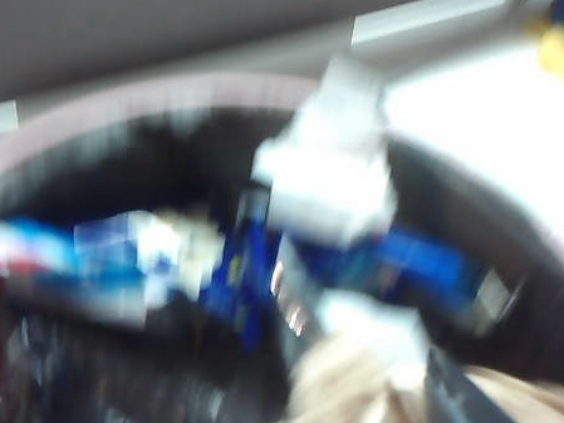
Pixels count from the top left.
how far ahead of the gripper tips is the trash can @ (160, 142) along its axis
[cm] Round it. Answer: Approximately 15 cm.
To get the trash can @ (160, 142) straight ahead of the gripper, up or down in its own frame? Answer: Down.
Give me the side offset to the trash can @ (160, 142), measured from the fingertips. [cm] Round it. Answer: 3 cm left.
